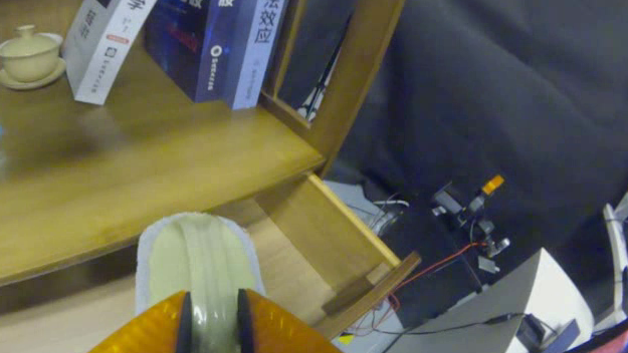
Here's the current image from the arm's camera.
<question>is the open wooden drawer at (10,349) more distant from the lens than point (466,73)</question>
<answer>No.</answer>
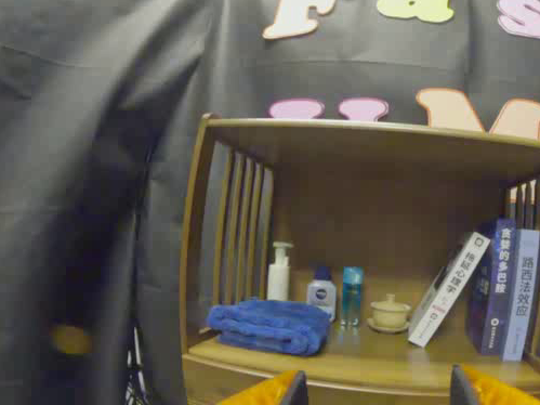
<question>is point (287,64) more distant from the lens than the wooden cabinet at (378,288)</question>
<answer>Yes.</answer>
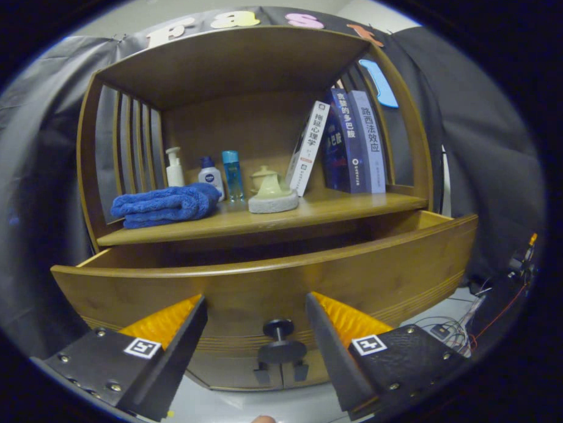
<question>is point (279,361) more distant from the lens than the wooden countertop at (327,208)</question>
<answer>No.</answer>
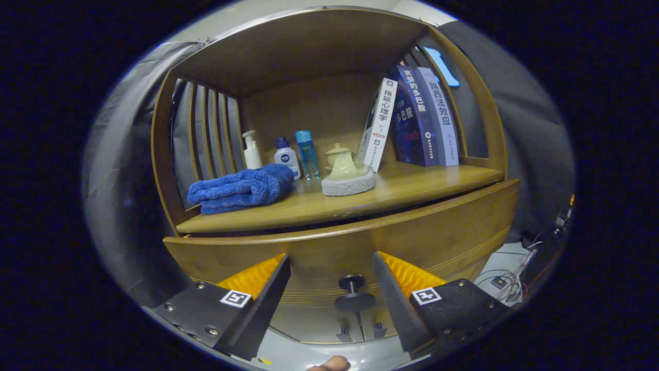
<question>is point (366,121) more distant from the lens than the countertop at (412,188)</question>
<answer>Yes.</answer>
